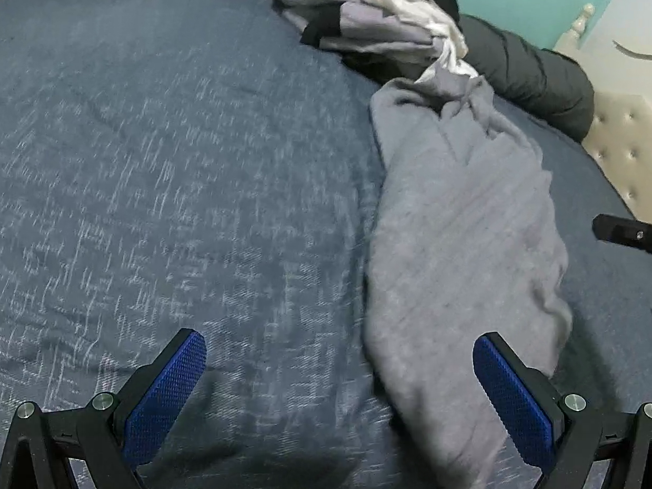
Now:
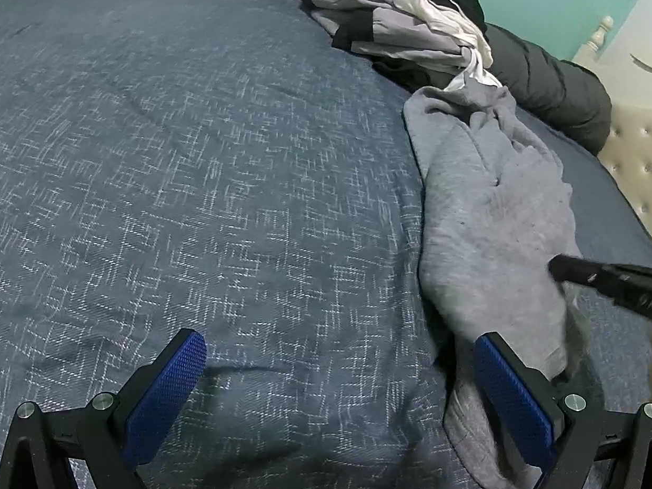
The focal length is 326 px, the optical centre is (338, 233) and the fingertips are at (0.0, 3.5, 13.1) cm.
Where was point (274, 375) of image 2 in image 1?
[220, 374]
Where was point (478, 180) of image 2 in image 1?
[440, 170]
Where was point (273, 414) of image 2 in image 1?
[218, 414]
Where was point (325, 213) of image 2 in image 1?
[276, 211]
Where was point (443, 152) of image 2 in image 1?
[408, 143]
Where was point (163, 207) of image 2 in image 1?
[116, 211]
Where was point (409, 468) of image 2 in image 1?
[364, 471]
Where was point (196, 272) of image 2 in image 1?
[146, 273]
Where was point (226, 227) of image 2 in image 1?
[174, 228]
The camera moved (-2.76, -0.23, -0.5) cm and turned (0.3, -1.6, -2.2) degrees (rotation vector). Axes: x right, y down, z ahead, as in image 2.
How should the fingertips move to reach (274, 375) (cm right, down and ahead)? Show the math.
Same point in image 1: (220, 374)
Lens distortion: too large to triangulate
Depth ≈ 16.1 cm
Right of the camera ≈ -3.4 cm
Down from the camera ≈ 7.6 cm
From the fingertips = (right, down, depth) − fingertips = (-3.4, 7.6, 16.1) − (0.0, 3.5, 13.1) = (-3.4, 4.1, 3.0) cm
Would the fingertips close on that exact spot? no
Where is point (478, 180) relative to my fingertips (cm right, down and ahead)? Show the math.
Same point in image 1: (440, 170)
Lens distortion: too large to triangulate
Depth ≈ 27.4 cm
Right of the camera ≈ 12.7 cm
Down from the camera ≈ -4.8 cm
From the fingertips = (right, down, depth) − fingertips = (12.7, -4.8, 27.4) − (0.0, 3.5, 13.1) = (12.7, -8.3, 14.3) cm
Would the fingertips close on that exact spot? no
